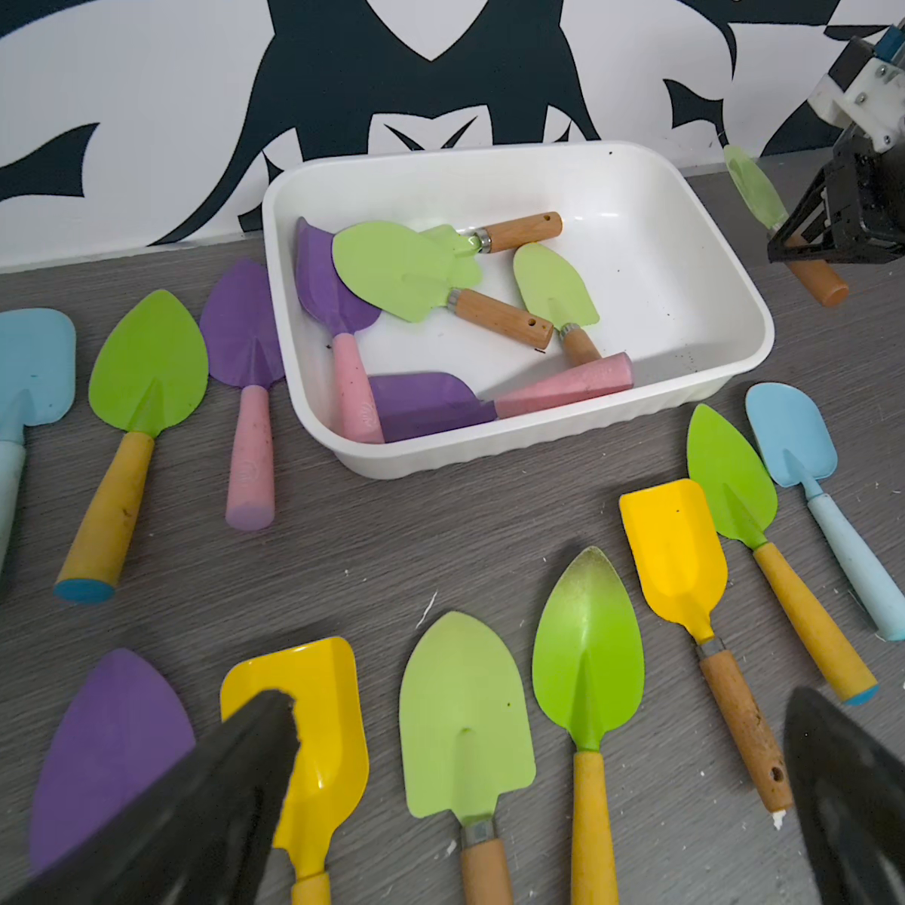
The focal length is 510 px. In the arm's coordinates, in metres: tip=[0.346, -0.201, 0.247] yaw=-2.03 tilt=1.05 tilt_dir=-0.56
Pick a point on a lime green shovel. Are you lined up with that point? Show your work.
Lime green shovel: at (460, 705)
Where the gripper would land if lowered straight down: (462, 760)
Offset right in the image: about -0.003 m
Offset up in the image: about 0.026 m
Image right, in the arm's axes = (cos(yaw), sin(yaw)) = (cos(-2.03), sin(-2.03)) = (-0.443, -0.896)
Image up, in the arm's axes = (-sin(yaw), cos(yaw)) = (0.896, -0.443)
Move = offset right * image right + offset up * image up = -0.003 * (-0.443, -0.896) + 0.026 * (0.896, -0.443) = (0.025, -0.009) m
Goal = tip + move = (0.346, -0.201) + (0.025, -0.009) = (0.371, -0.210) m
Length of the move = sqrt(0.025^2 + (-0.009)^2) = 0.027 m
Lined up (within 0.02 m)? 0.027 >= 0.02, so no
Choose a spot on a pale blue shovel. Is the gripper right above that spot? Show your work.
Pale blue shovel: at (792, 435)
Where the gripper would land if lowered straight down: (462, 760)
Offset right in the image: about 0.265 m
Offset up in the image: about 0.222 m
Image right, in the arm's axes = (cos(yaw), sin(yaw)) = (cos(-2.03), sin(-2.03)) = (-0.443, -0.896)
Image up, in the arm's axes = (-sin(yaw), cos(yaw)) = (0.896, -0.443)
Move = offset right * image right + offset up * image up = 0.265 * (-0.443, -0.896) + 0.222 * (0.896, -0.443) = (0.082, -0.336) m
Goal = tip + move = (0.346, -0.201) + (0.082, -0.336) = (0.428, -0.537) m
Length of the move = sqrt(0.082^2 + (-0.336)^2) = 0.346 m
Lined up (within 0.02 m)? 0.346 >= 0.02, so no
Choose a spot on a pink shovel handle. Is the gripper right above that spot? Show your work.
Pink shovel handle: at (253, 485)
Where the gripper would land if lowered straight down: (462, 760)
Offset right in the image: about -0.136 m
Offset up in the image: about 0.133 m
Image right, in the arm's axes = (cos(yaw), sin(yaw)) = (cos(-2.03), sin(-2.03)) = (-0.443, -0.896)
Image up, in the arm's axes = (-sin(yaw), cos(yaw)) = (0.896, -0.443)
Move = offset right * image right + offset up * image up = -0.136 * (-0.443, -0.896) + 0.133 * (0.896, -0.443) = (0.179, 0.063) m
Goal = tip + move = (0.346, -0.201) + (0.179, 0.063) = (0.525, -0.138) m
Length of the move = sqrt(0.179^2 + 0.063^2) = 0.190 m
Lined up (within 0.02 m)? 0.190 >= 0.02, so no
